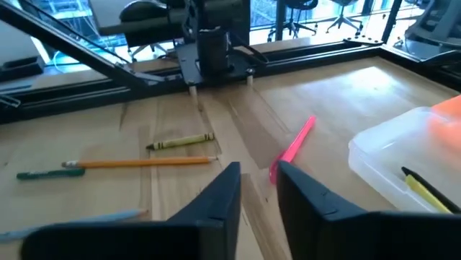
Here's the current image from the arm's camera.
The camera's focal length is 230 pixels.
Splitting the image with a vertical line between the orange pencil at (171, 161) and the pink marker at (290, 154), is the pink marker at (290, 154) in the left or right part?
Right.

Wiping the photo from its right edge toward its left edge, which gets reached sooner, the pink marker at (290, 154) or the orange pencil at (171, 161)?
The pink marker.

